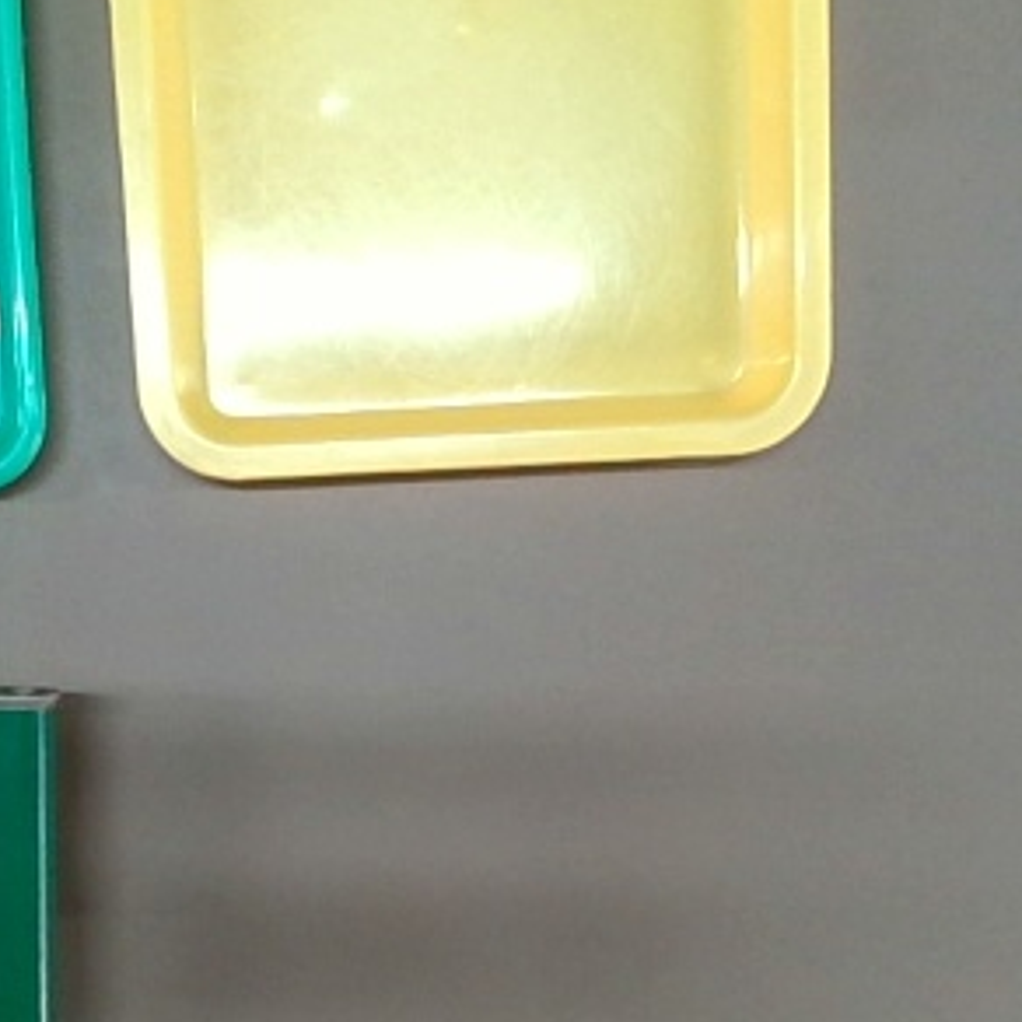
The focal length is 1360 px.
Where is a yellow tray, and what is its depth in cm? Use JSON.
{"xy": [474, 82], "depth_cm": 52.7}
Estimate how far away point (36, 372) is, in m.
0.53
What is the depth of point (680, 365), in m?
0.54
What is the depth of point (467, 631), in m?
0.55
